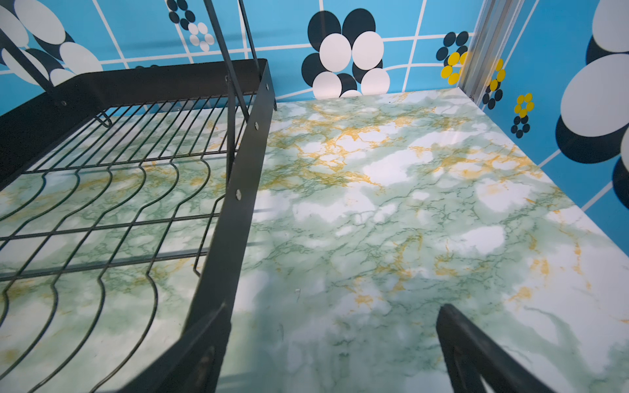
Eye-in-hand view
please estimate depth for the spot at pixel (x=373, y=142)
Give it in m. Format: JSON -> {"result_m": 0.290}
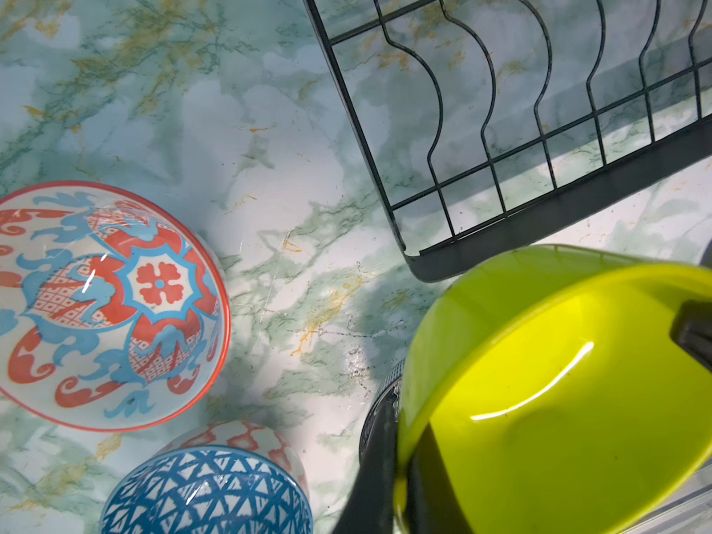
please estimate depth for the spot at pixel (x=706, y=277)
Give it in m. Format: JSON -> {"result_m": 0.065}
